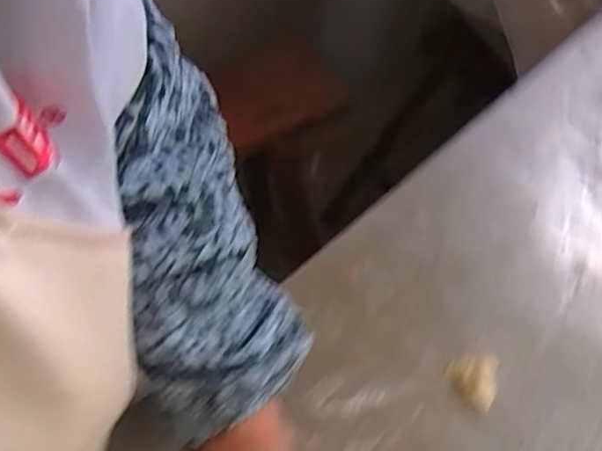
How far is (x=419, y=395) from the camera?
1.523 feet

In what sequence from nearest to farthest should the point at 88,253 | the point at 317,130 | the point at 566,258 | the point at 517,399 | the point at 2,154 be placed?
1. the point at 2,154
2. the point at 88,253
3. the point at 517,399
4. the point at 566,258
5. the point at 317,130

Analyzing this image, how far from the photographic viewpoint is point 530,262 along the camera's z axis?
0.522 meters

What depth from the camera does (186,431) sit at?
0.369m

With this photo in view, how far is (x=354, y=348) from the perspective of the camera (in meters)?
0.477

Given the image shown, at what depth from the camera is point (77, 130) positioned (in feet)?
0.789

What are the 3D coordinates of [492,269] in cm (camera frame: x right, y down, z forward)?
(16.7, 3.8, 51.6)

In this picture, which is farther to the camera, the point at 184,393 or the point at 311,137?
the point at 311,137

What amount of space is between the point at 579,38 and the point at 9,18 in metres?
0.644

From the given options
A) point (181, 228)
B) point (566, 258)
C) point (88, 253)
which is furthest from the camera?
point (566, 258)

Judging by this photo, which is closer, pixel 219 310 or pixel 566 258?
pixel 219 310

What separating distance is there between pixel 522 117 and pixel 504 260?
0.583 ft

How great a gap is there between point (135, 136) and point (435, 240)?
301 mm

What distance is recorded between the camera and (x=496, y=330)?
48.7 cm

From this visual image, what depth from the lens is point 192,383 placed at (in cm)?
36.3

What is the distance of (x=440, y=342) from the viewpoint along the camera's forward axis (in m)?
0.483

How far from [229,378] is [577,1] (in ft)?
2.454

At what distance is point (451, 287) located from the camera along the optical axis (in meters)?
0.507

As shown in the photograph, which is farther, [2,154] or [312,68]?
[312,68]

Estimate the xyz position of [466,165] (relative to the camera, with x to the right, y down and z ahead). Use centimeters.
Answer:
(16.0, -5.8, 57.1)

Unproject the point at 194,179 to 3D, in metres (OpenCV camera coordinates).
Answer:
(-0.060, -0.026, 0.344)

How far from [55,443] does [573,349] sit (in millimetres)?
401

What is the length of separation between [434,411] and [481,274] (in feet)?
0.413
